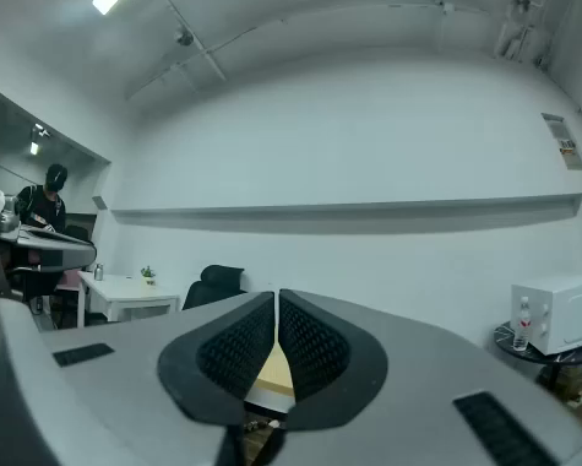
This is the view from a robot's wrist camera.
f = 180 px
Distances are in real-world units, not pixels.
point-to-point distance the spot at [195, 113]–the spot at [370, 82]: 1.85m.
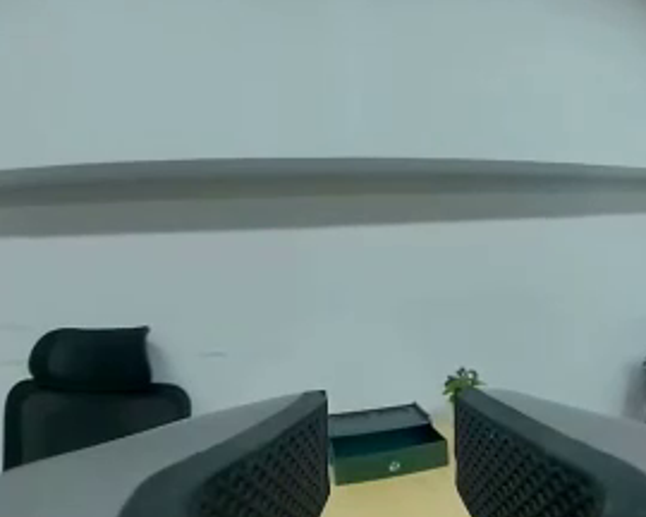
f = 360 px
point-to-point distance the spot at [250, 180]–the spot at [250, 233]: 0.16m.
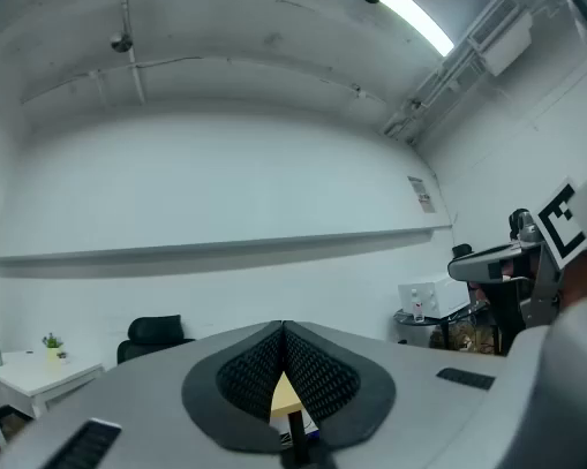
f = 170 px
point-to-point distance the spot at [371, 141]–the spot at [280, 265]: 2.12m.
